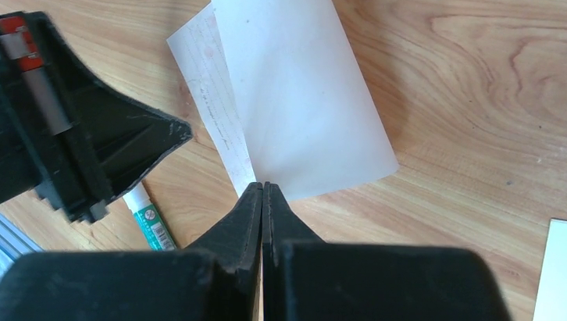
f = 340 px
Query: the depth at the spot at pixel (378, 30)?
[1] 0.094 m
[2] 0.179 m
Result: 2
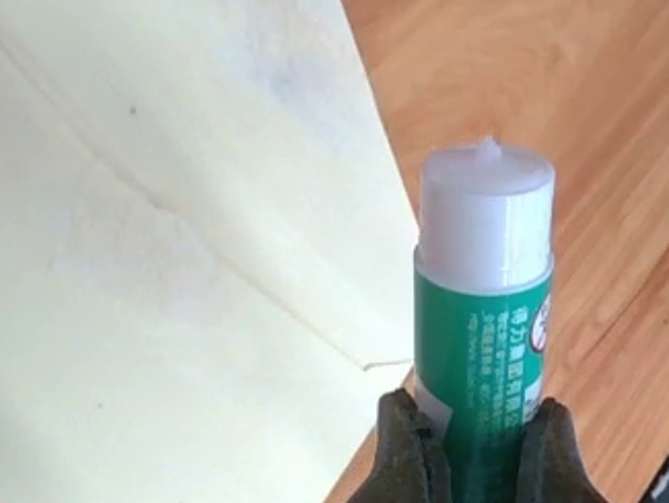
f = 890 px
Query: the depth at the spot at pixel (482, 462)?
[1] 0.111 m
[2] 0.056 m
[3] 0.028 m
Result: 1
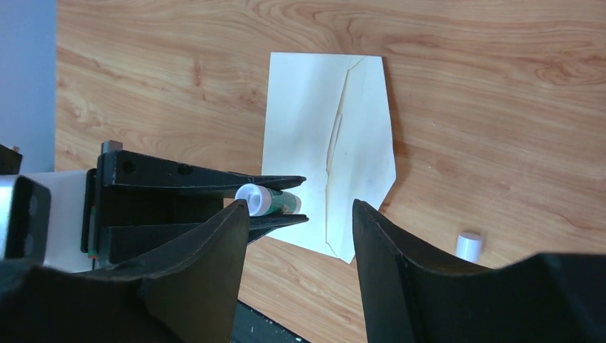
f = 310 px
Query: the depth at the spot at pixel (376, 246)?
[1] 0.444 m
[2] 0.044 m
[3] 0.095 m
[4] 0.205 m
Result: 3
